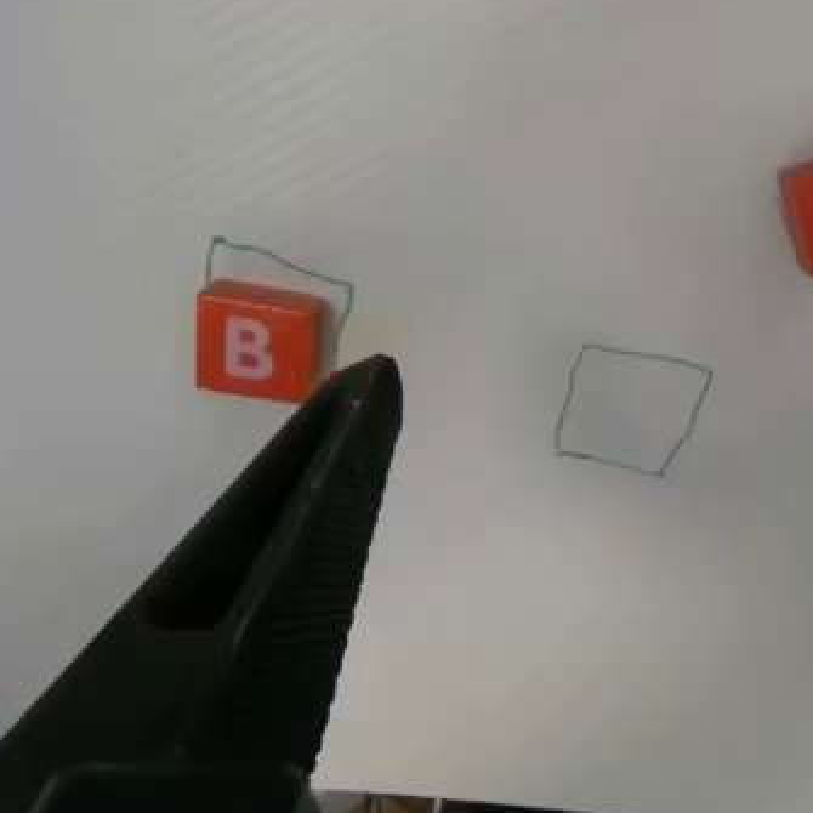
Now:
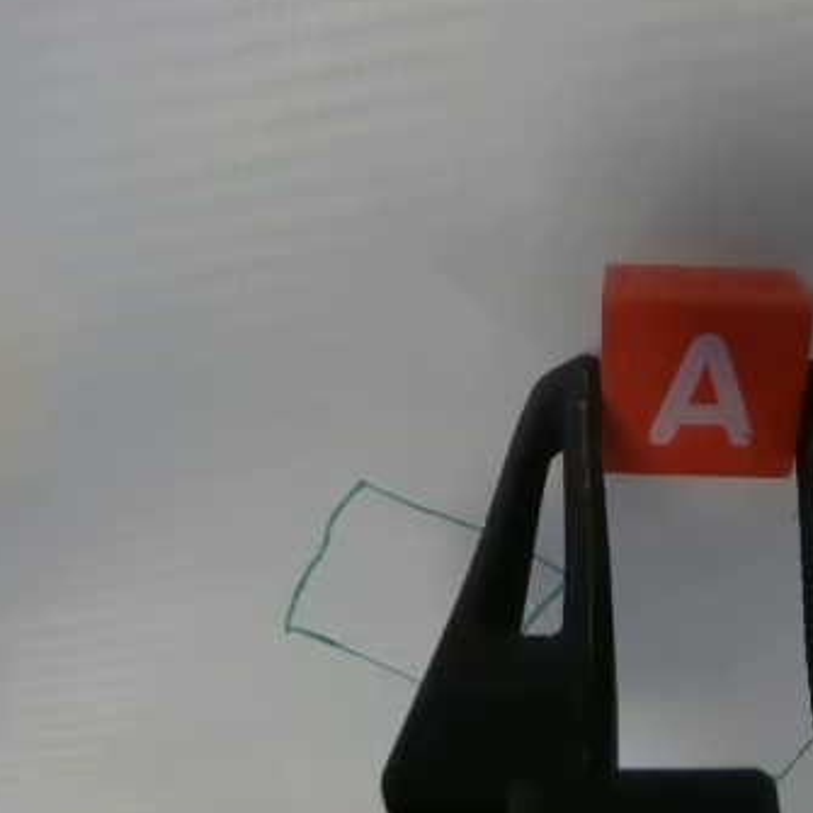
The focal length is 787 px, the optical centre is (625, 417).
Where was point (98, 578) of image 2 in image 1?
[445, 447]
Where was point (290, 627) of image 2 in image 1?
[559, 452]
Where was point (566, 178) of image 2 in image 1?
[663, 139]
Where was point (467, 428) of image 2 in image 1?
[638, 293]
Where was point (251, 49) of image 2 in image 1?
[496, 118]
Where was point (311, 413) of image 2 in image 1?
[552, 308]
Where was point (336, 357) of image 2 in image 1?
[561, 272]
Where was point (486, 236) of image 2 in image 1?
[628, 181]
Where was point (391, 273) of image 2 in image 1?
[583, 215]
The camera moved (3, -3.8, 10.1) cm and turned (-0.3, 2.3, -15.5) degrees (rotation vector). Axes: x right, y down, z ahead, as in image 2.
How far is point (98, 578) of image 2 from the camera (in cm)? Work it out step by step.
Same point in image 1: (445, 447)
Lens distortion: small
With the camera's turn undone = (445, 447) rotated by (0.3, -2.3, 15.5) degrees = (411, 389)
Parallax in x = 411 - 98 = 313 px
Pixels from centre = 411 - 625 = -214 px
Depth = (focal length * move right - pixels from centre * move ahead) / parallax = (787 * 3 - (-214) * 10.1) / 313 = (2361 - (-2161.4)) / 313 = 4522.4 / 313 = 14.4 cm
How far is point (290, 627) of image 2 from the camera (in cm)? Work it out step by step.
Same point in image 1: (559, 452)
Lens distortion: small
With the camera's turn undone = (559, 452) rotated by (0.3, -2.3, 15.5) degrees = (521, 425)
Parallax in x = 521 - 290 = 231 px
Pixels from centre = 521 - 625 = -104 px
Depth = (focal length * move right - pixels from centre * move ahead) / parallax = (787 * 3 - (-104) * 10.1) / 231 = (2361 - (-1050.4)) / 231 = 3411.4 / 231 = 14.8 cm
